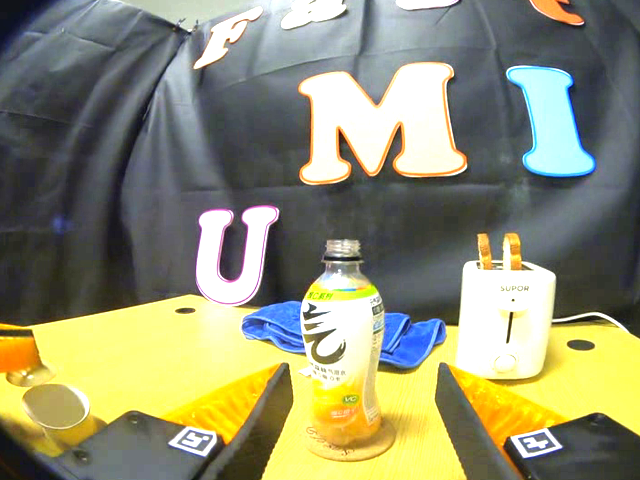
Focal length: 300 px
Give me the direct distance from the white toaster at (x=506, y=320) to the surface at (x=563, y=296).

320 millimetres

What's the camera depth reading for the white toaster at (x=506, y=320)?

290 millimetres

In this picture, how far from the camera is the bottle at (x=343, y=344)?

192 millimetres

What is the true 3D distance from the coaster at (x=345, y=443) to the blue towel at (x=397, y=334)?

281 millimetres

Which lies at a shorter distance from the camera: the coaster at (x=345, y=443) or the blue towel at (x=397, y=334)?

the coaster

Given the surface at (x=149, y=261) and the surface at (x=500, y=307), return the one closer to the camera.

the surface at (x=500, y=307)

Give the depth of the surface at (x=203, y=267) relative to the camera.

842 millimetres

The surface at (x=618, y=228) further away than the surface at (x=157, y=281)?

no

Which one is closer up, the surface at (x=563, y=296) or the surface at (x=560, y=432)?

the surface at (x=560, y=432)

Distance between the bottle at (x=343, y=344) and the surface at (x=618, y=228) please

640 millimetres

